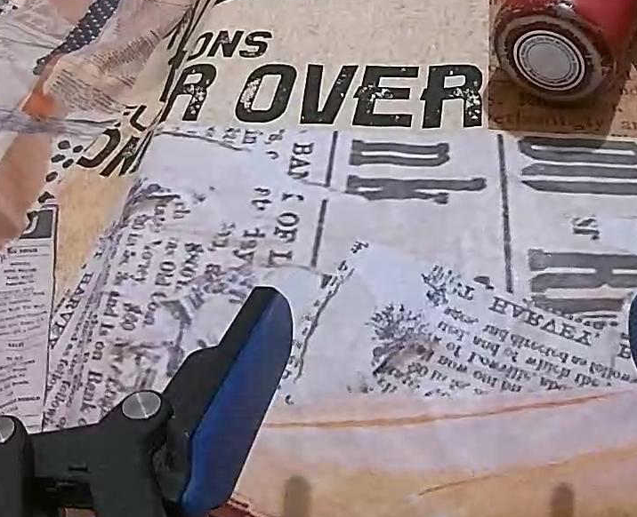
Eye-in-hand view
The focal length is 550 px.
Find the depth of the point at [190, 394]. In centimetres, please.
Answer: 8.9 centimetres
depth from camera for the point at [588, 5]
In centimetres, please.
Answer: 17.9 centimetres
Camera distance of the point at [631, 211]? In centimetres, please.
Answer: 19.7 centimetres
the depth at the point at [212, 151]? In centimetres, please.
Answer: 25.5 centimetres
